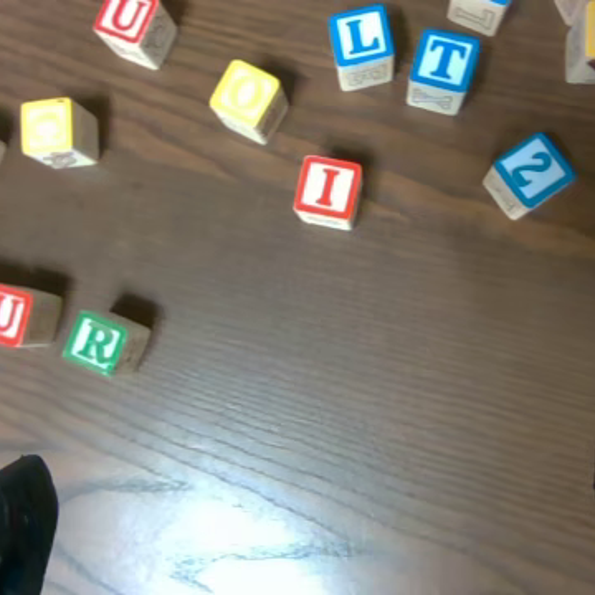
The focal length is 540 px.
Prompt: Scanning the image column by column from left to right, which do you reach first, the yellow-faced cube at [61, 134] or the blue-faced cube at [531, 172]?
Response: the yellow-faced cube

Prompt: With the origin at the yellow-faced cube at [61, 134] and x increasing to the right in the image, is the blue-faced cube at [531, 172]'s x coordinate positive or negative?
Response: positive

